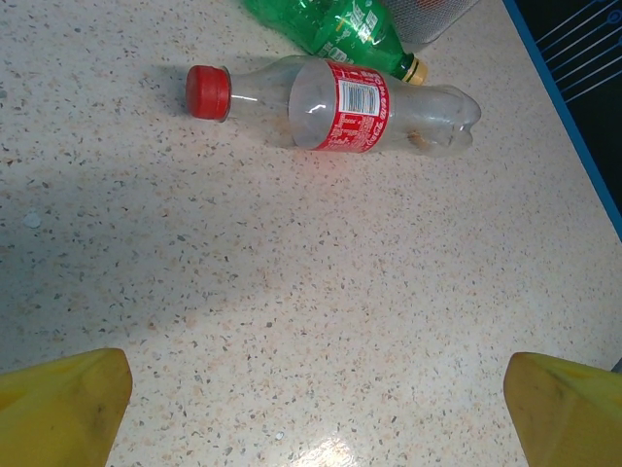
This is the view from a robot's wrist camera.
If I crop the image to keep only what lies right of the gripper, will the yellow cap at pixel (415, 77) still be in the crop?
(A) no
(B) yes
B
When the yellow cap at pixel (415, 77) and the bottle at pixel (309, 102) are slid together sideways, which edge of the yellow cap at pixel (415, 77) makes contact, left or right?
(A) left
(B) right
A
